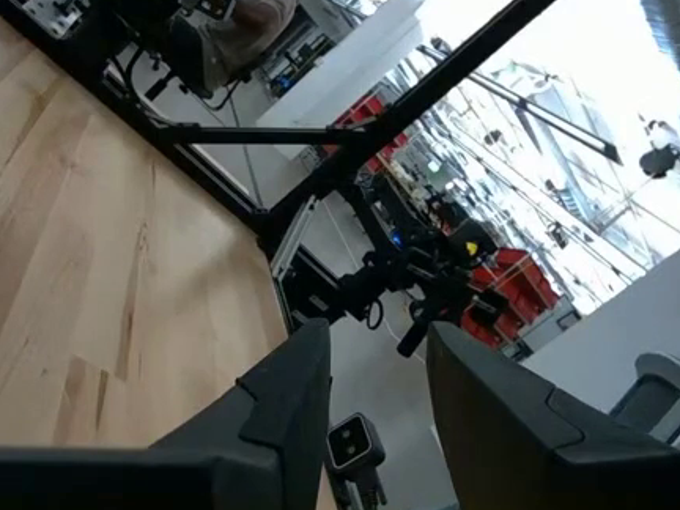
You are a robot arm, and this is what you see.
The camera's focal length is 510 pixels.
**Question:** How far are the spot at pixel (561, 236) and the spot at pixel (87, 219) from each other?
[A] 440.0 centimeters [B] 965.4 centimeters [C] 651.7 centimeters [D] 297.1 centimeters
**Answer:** [A] 440.0 centimeters

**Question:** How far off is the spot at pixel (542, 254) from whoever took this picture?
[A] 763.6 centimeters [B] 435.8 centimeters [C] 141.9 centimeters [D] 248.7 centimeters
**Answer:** [B] 435.8 centimeters

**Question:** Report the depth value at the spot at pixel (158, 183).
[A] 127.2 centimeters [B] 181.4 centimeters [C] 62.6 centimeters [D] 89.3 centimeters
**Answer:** [C] 62.6 centimeters

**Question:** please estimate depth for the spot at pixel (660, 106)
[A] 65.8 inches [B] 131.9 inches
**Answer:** [B] 131.9 inches

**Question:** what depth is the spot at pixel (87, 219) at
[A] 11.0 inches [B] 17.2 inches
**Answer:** [B] 17.2 inches

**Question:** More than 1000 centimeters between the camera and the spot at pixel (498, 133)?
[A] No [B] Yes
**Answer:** [A] No

